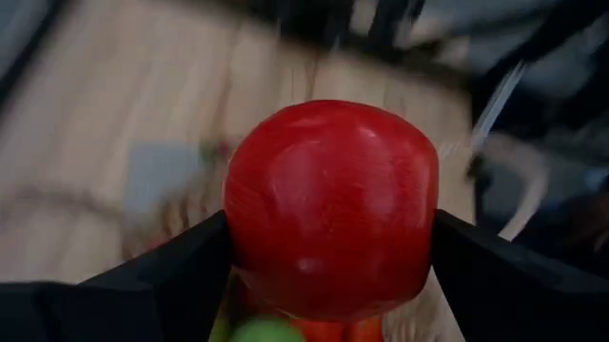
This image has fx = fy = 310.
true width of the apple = 6 centimetres
